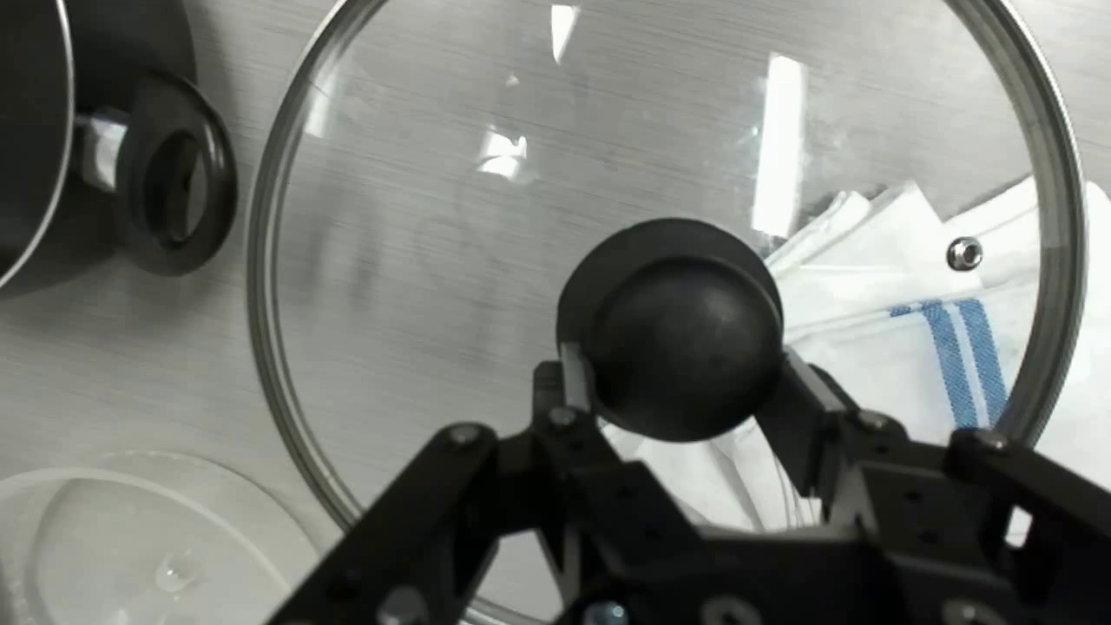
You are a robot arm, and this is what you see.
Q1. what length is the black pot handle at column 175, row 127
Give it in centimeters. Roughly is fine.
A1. 8

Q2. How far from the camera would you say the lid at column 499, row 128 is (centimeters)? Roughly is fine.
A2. 34

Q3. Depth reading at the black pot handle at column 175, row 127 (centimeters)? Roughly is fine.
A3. 24

